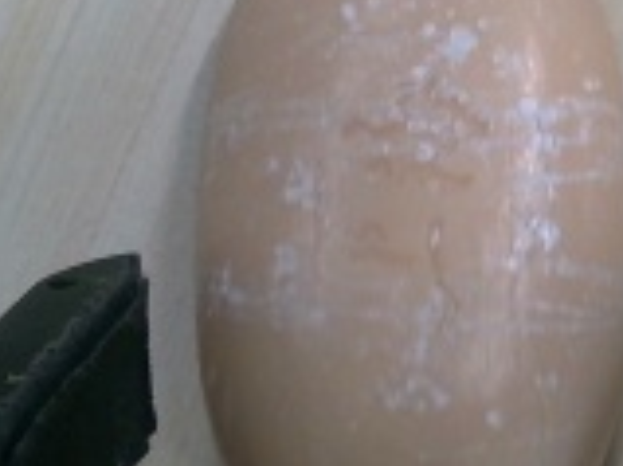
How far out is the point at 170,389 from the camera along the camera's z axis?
132mm

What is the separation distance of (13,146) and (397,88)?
0.07 m

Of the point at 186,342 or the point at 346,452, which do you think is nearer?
the point at 346,452

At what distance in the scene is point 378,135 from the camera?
10.5 centimetres

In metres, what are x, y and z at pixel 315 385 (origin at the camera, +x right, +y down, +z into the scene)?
(0.001, 0.019, 0.103)

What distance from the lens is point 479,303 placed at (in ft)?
0.33

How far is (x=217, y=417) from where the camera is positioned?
0.366 feet

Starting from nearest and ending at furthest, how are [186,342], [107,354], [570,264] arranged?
[107,354]
[570,264]
[186,342]

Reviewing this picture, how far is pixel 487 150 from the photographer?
0.340ft

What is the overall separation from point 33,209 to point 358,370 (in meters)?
0.06

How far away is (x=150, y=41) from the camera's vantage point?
0.455ft

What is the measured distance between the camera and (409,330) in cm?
10.2

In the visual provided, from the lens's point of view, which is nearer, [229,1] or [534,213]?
[534,213]

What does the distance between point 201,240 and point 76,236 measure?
3.2cm

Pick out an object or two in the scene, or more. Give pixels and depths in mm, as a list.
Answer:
- peach-coloured oval soap bar [417,229]: 103 mm

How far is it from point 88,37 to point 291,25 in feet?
0.14

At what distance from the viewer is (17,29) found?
0.14 metres

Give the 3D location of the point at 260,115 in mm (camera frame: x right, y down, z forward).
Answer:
(-6, -15, 110)
